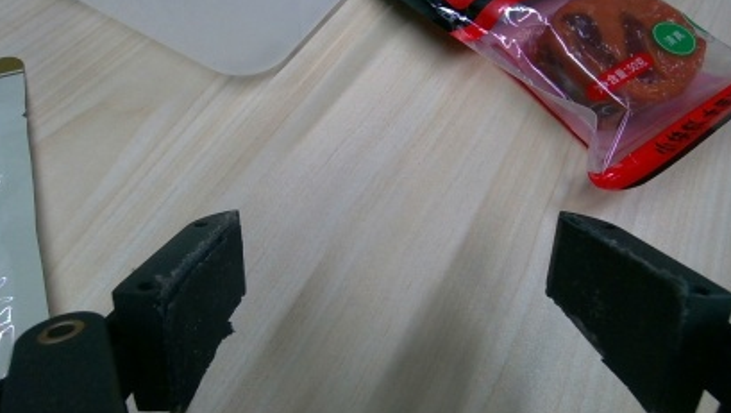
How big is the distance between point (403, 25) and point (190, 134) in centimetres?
10.7

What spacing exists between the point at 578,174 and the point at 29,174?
0.205 m

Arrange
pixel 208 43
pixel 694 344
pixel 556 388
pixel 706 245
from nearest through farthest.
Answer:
pixel 694 344, pixel 556 388, pixel 706 245, pixel 208 43

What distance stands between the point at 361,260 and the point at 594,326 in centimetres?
7.0

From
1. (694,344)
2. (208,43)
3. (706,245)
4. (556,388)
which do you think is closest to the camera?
(694,344)

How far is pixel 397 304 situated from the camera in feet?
0.411

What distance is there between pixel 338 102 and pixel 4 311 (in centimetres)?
13.3

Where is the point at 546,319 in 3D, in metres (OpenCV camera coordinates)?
(0.058, 0.036, 0.124)

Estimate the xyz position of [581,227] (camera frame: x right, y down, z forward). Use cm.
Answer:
(4.7, 0.5, 8.5)

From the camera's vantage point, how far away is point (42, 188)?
0.454 ft

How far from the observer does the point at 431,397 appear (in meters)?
0.114

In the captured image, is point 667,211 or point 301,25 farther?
point 301,25

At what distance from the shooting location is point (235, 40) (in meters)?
0.168

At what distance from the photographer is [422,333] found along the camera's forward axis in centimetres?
12.1

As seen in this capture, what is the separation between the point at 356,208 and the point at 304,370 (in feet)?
0.185

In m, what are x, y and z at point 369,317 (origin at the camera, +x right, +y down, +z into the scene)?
(0.001, 0.035, 0.123)

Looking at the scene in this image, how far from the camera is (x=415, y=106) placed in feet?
0.524

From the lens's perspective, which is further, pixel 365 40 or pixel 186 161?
pixel 365 40

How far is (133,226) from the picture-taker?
134mm

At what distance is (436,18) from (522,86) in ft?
0.155

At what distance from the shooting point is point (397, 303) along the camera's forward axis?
0.125 m

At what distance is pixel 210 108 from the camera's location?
0.156 metres

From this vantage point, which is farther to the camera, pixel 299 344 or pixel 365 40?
pixel 365 40
